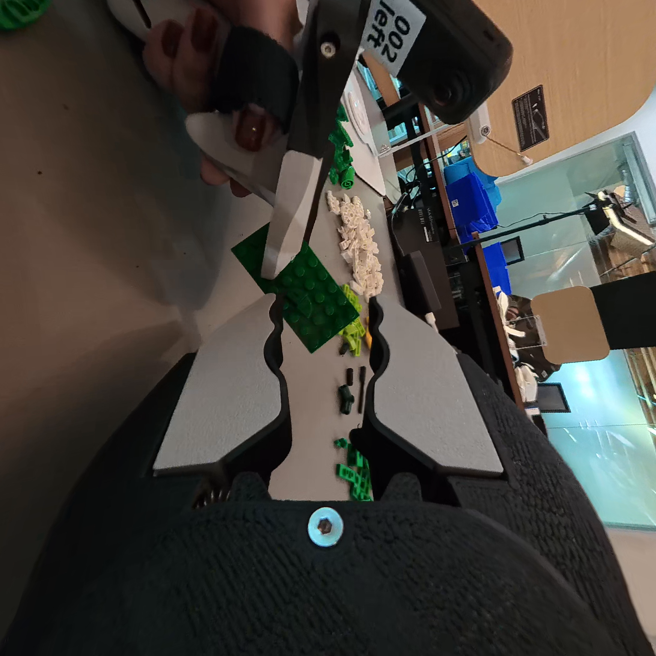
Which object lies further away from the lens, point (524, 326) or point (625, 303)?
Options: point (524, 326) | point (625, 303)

point (524, 326)

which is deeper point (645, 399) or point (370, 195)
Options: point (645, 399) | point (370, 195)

point (645, 399)

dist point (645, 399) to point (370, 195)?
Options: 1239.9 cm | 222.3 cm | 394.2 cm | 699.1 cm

394.2 cm

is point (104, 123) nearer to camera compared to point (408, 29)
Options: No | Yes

Yes

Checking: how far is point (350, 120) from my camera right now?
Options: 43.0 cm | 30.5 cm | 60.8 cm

43.0 cm

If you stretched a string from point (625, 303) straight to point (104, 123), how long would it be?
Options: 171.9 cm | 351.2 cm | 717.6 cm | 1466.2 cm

171.9 cm

